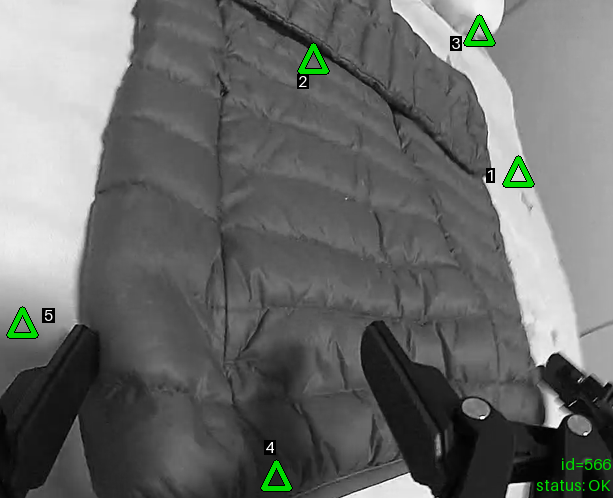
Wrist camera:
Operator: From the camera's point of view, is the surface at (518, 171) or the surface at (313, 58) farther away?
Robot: surface at (518, 171)
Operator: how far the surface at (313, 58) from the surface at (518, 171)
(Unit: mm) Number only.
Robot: 672
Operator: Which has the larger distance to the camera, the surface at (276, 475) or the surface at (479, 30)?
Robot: surface at (479, 30)
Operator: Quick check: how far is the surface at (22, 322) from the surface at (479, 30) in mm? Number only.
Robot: 1032
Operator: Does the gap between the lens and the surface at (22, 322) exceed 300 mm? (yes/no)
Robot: no
